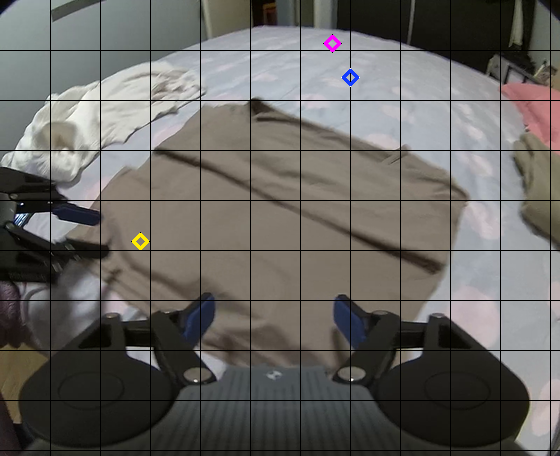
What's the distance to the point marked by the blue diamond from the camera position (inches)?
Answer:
Roughly 22.1 inches.
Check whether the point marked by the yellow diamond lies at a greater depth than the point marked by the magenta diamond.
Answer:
Nope.
